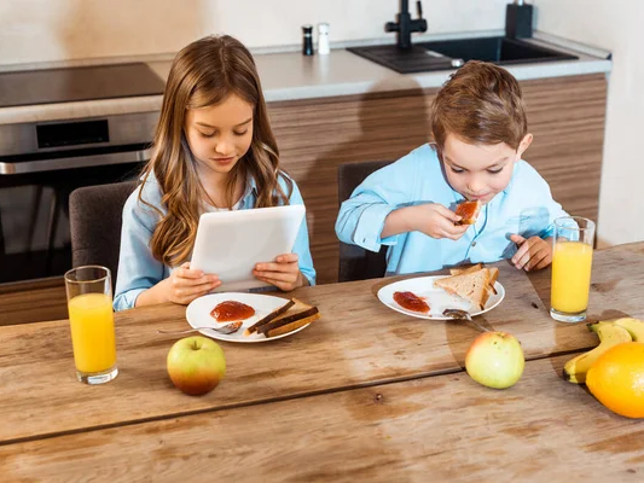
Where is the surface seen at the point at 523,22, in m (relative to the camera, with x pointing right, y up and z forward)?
(0.76, 0.83, 3.38)

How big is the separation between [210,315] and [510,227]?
2.68 feet

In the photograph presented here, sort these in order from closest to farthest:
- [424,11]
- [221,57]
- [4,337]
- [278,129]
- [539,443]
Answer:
[539,443] → [4,337] → [221,57] → [278,129] → [424,11]

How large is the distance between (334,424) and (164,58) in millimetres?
2179

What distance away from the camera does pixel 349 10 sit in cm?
331

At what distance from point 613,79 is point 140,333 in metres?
2.06

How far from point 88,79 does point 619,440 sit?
7.18 ft

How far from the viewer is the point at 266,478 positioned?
46.0 inches

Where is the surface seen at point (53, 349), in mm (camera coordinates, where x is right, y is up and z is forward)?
(-447, -180, 1504)

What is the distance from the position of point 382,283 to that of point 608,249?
1.73 ft

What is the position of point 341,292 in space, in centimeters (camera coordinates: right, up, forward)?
(4, -10, 172)

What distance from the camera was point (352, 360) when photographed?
146cm

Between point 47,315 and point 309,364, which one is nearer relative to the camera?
point 309,364

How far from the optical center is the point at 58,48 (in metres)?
3.07

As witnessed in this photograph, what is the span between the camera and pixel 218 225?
5.09 feet

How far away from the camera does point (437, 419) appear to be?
1.29m

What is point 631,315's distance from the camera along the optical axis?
160cm

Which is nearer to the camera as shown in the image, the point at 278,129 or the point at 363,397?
the point at 363,397

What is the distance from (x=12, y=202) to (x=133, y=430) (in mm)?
1611

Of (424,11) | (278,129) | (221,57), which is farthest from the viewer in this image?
(424,11)

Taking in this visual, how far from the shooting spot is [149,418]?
4.27 feet

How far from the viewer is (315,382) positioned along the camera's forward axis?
4.58 ft
